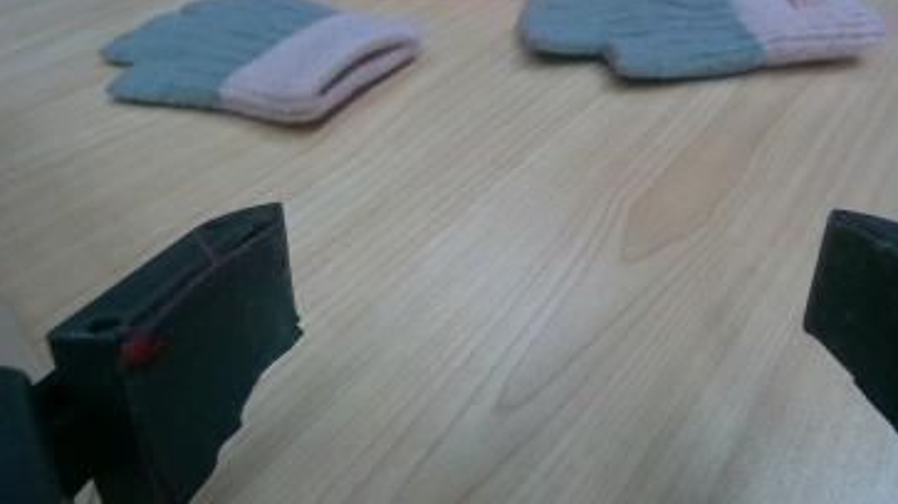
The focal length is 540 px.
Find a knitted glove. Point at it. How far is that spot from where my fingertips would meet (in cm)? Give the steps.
Where the fingertips would meet: at (545, 243), depth ≈ 11.4 cm
Knitted glove: at (701, 25), depth ≈ 24.6 cm
Forward = object depth - fingertip depth = 24.6 - 11.4 = 13.2 cm
Right of the fingertips ≈ 8.3 cm
Down from the fingertips ≈ -9.1 cm
Distance = √(forward² + right² + down²) = √(13.2² + 8.3² + (-9.1)²) = 18.1 cm
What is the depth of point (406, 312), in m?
0.15
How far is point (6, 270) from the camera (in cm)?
17.2
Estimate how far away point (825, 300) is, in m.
0.09
